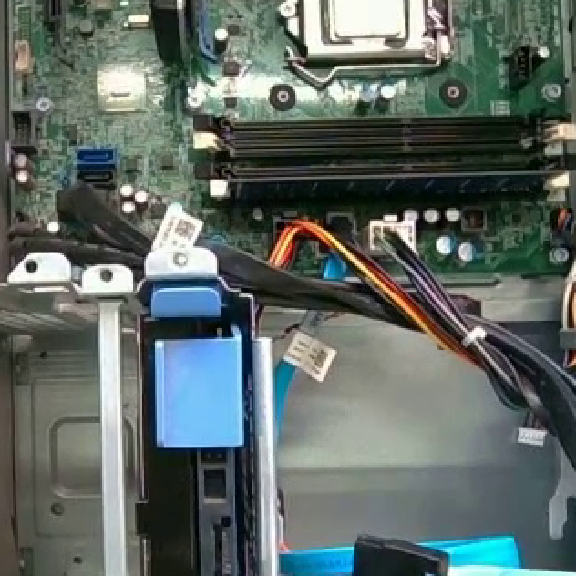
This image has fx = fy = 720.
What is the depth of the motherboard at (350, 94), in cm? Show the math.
Actual size ≈ 24.4 cm
Endpoints: (11, 94), (567, 94)
Size in the image = 567 − 11 = 556 px
Distance = focal length × actual size ÷ size in the image = 720 × 24.4 ÷ 556 = 31.6 cm
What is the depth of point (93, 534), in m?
0.33
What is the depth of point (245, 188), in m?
0.29
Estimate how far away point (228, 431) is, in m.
0.17
